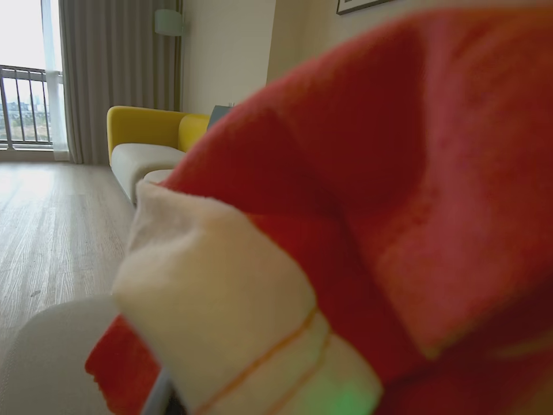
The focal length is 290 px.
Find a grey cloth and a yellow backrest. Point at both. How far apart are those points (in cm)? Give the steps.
Grey cloth: pixel (119, 58), depth: about 328.2 cm
Yellow backrest: pixel (193, 123), depth: about 241.1 cm
Gap across the image: about 143.2 cm
Depth gap = 328.2 - 241.1 = 87.1 cm
Straight-line distance = sqrt(gap across the image^2 + depth gap^2) = sqrt(143.2^2 + 87.1^2) = 167.6 cm
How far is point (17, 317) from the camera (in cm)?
91.0
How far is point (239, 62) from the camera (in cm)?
248.0
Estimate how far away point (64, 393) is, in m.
0.317
